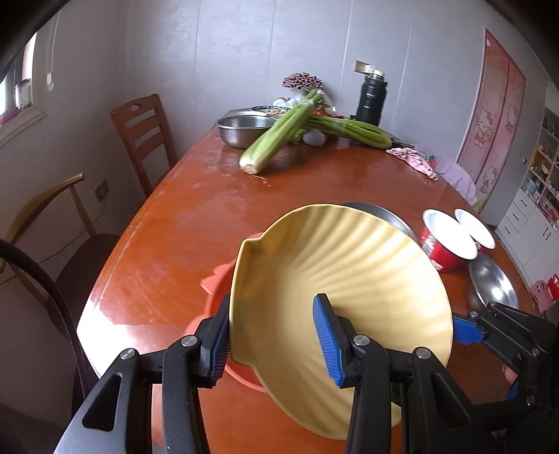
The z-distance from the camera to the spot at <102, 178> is 814 millimetres.
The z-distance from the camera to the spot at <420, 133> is 1088 millimetres.
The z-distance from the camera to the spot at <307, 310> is 128 millimetres.
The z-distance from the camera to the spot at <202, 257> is 246 millimetres.
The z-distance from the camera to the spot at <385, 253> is 146 millimetres.
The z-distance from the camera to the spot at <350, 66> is 821 millimetres.
